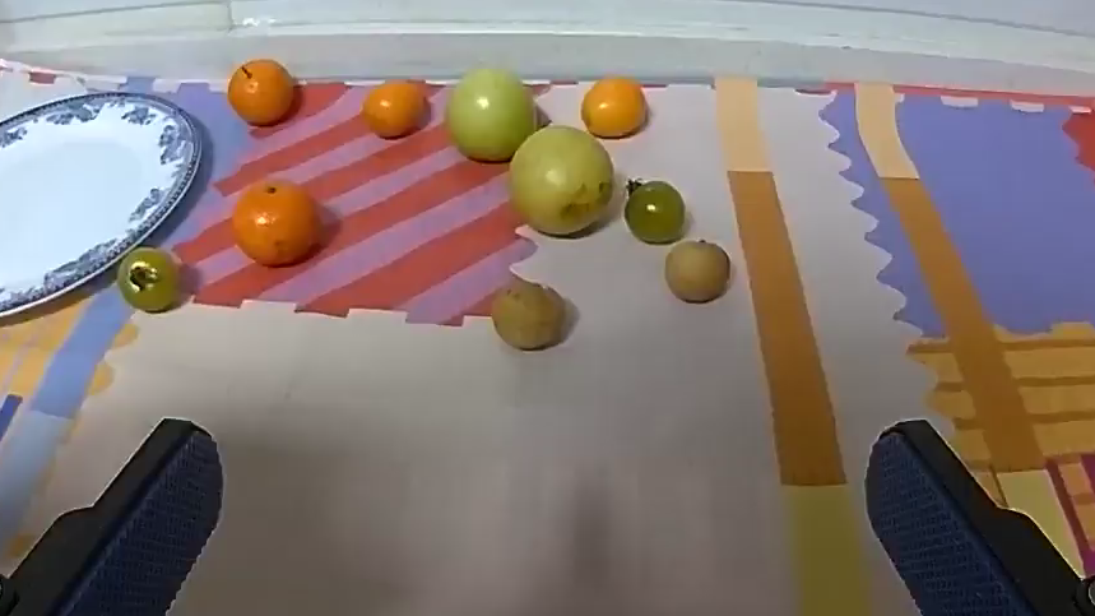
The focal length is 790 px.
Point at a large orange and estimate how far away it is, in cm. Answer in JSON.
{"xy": [274, 220], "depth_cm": 34.6}
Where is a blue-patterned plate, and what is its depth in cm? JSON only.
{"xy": [40, 203], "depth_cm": 39.8}
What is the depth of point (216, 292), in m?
0.343
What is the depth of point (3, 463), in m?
0.256
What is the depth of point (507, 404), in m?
0.293
